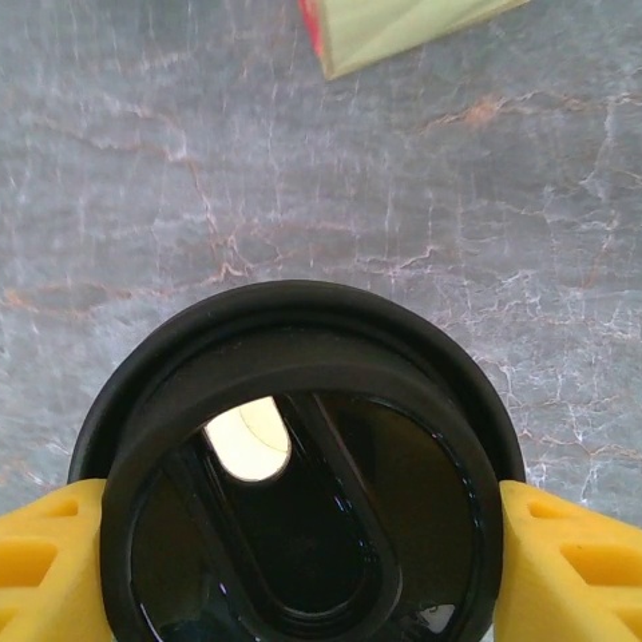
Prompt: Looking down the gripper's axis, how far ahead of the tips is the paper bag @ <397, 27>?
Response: 20.3 centimeters

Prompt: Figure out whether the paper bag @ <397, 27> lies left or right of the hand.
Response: right

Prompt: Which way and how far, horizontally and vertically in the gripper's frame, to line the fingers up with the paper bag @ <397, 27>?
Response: right: 4.0 centimeters, then up: 8.8 centimeters

